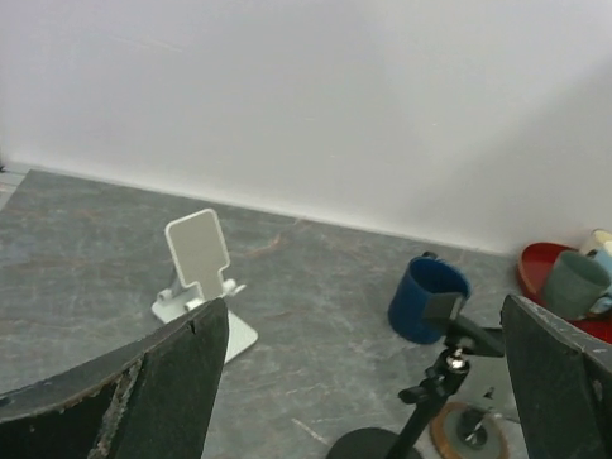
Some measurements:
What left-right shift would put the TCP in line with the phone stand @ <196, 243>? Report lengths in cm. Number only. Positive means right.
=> -17.7
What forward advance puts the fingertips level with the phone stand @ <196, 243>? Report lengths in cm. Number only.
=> 24.7
